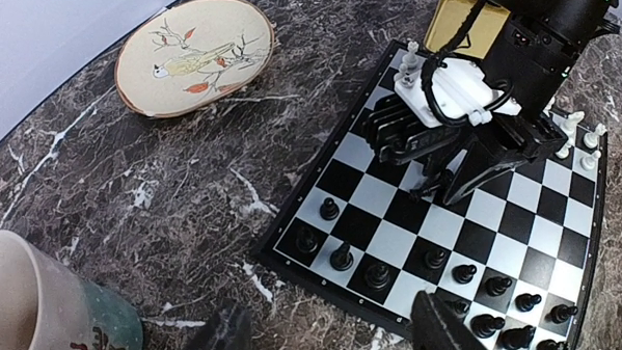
Work out how much the end effector should move sideways and vertically to point at the cup. Just 14.6 cm left and 7.0 cm down.
lateral delta fingertips to the board near column 526, row 227 Close to 17.2 cm right.
How long is a straight line from the fingertips to the black pawn near column 462, row 273? Distance is 19.3 cm.
How far ahead of the fingertips is the cup, measured along the gripper's pointing direction? That'd be 1.9 cm.
